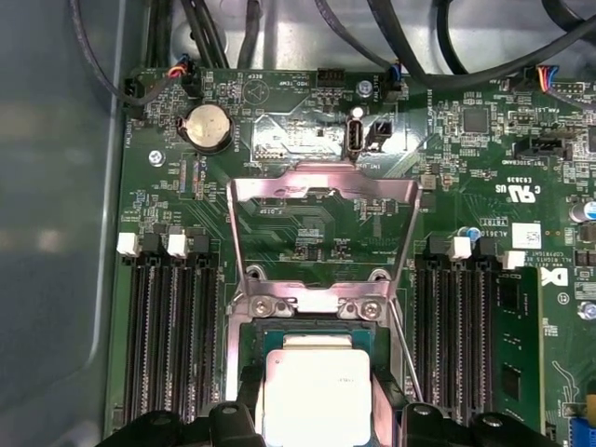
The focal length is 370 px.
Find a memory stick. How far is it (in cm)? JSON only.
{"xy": [516, 354], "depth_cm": 14.1}
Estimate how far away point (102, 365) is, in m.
0.158
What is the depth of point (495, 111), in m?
0.171
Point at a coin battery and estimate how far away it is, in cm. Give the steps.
Location: (208, 125)
Edges: (189, 110), (225, 147)
Apparent size = sqrt((225 - 189)^2 + (147 - 110)^2) = 52 px
True size: about 2.3 cm
Distance = focal length * true size / apparent size = 370 * 2.3 / 52 = 16.4 cm
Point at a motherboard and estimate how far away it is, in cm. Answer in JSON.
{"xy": [168, 177], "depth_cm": 16.8}
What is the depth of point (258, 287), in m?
0.159
